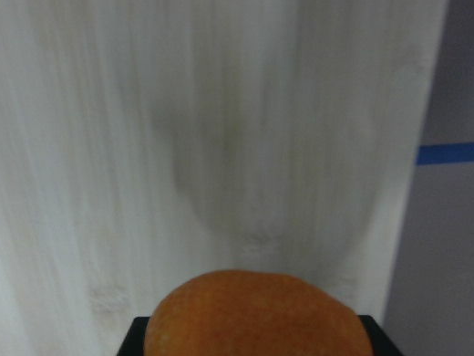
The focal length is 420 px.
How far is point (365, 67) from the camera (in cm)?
17.6
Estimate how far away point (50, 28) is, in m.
0.161
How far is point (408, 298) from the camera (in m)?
0.248
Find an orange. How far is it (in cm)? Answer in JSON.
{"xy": [235, 334], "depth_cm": 11.5}
